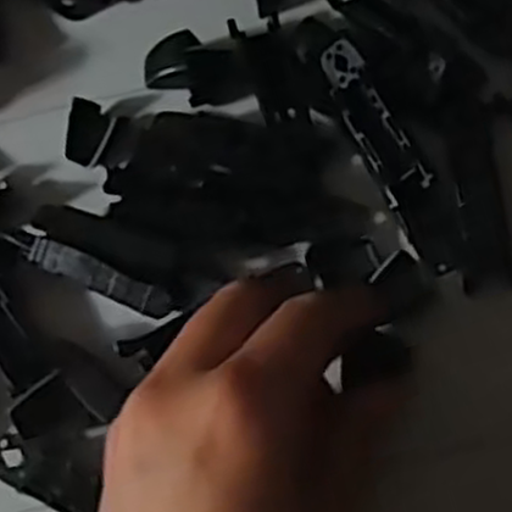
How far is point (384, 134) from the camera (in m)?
0.302
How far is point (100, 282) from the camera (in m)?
0.293
